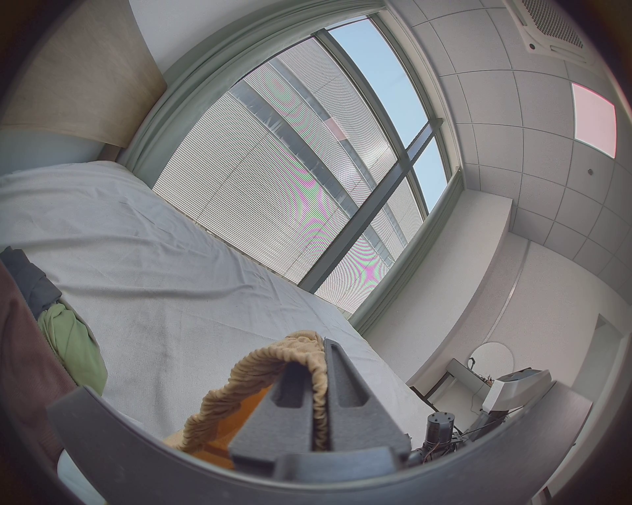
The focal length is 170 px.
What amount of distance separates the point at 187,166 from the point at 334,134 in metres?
1.05

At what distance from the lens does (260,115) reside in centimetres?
87.6

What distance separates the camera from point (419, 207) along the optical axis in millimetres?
1892

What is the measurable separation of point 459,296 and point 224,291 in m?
2.17

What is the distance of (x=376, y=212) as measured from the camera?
4.823 feet

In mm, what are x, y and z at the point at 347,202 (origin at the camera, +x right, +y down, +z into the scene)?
(287, -450, 1459)

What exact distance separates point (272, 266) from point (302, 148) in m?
0.92

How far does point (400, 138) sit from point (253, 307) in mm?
1877

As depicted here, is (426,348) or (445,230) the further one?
(445,230)

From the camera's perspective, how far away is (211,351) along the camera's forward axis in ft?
0.96

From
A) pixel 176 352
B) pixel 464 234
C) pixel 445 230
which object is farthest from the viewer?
pixel 445 230

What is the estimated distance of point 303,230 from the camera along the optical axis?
135.2 cm

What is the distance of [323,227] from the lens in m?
1.44

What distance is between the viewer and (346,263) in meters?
1.58

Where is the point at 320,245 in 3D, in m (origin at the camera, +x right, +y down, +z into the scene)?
(0.044, -0.070, 1.483)

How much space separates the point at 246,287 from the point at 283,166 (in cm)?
85.3

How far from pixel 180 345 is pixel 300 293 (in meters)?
0.95

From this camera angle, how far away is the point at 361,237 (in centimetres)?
155.9

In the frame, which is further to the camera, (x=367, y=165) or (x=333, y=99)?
(x=367, y=165)

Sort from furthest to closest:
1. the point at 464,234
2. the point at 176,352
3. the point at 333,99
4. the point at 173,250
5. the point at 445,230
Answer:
the point at 445,230, the point at 464,234, the point at 333,99, the point at 173,250, the point at 176,352

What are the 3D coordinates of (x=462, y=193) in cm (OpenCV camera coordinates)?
(228.6, -92.7, 202.0)

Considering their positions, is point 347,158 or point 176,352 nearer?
point 176,352

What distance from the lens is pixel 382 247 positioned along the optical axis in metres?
1.76
